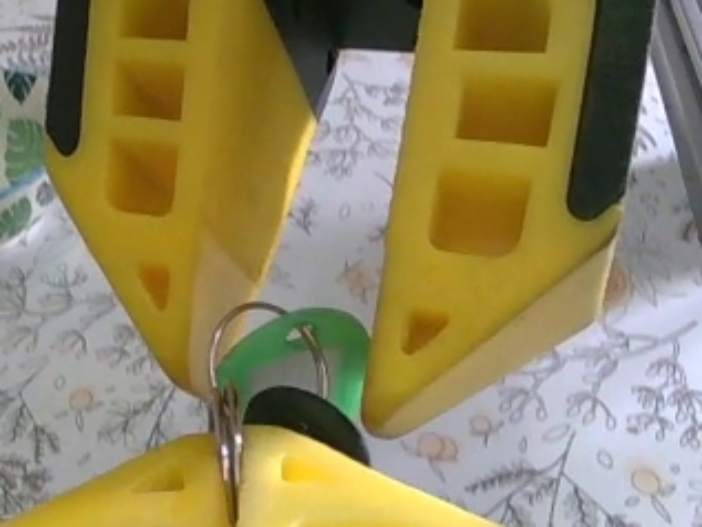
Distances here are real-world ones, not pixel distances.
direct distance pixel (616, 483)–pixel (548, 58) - 237 mm
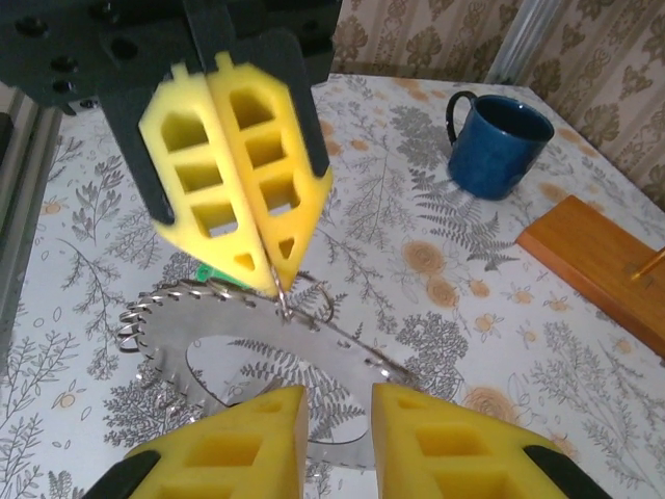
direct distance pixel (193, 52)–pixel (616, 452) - 363 mm
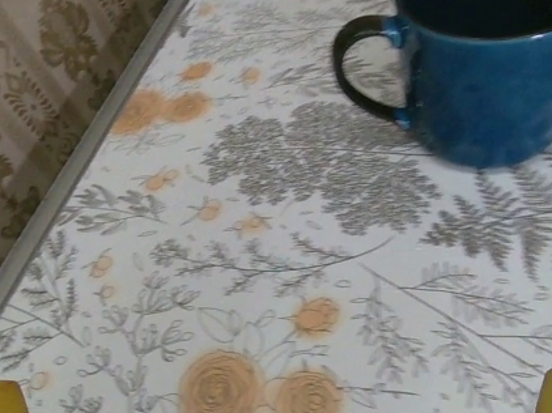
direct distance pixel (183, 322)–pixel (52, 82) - 266 mm
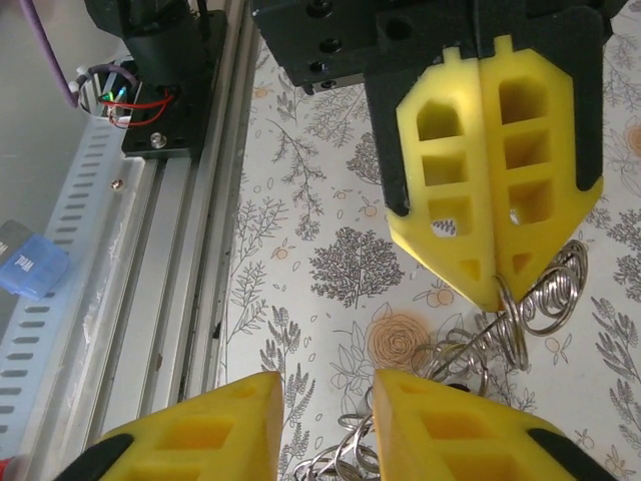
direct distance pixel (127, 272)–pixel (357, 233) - 170 mm
